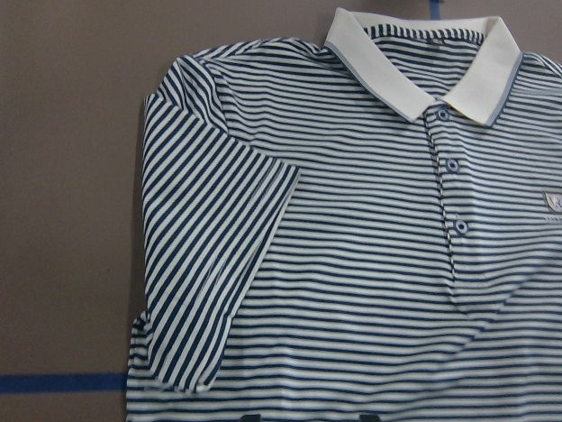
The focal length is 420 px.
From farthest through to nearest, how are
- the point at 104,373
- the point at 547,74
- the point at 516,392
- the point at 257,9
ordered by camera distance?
1. the point at 547,74
2. the point at 257,9
3. the point at 516,392
4. the point at 104,373

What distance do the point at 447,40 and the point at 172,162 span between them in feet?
0.902

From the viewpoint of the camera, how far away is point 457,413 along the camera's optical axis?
268mm

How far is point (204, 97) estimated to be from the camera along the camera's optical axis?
303 mm

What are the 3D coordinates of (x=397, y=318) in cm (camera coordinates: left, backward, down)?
(-7.8, -28.1, 7.2)

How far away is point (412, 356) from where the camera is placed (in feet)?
0.899

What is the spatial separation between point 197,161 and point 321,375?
0.162 metres

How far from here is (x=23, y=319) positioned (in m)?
0.244

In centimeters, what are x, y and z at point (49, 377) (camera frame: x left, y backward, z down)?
(13.1, -23.6, 9.4)

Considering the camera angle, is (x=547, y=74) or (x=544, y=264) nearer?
(x=544, y=264)

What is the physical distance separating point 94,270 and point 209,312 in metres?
0.078

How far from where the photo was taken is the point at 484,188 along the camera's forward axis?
336mm

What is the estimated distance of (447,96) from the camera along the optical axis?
1.178 feet

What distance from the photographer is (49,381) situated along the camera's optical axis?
235 mm

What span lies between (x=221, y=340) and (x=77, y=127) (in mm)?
177

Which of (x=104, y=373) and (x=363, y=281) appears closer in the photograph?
(x=104, y=373)

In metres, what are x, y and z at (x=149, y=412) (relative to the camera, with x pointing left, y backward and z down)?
(0.074, -0.236, 0.114)

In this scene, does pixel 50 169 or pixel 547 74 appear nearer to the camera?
pixel 50 169

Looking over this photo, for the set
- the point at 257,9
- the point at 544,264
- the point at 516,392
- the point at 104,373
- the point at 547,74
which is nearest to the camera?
the point at 104,373

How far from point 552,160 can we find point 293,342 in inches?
10.96

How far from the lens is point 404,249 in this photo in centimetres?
30.1

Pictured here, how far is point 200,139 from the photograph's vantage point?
29.6cm

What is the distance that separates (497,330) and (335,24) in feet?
0.883
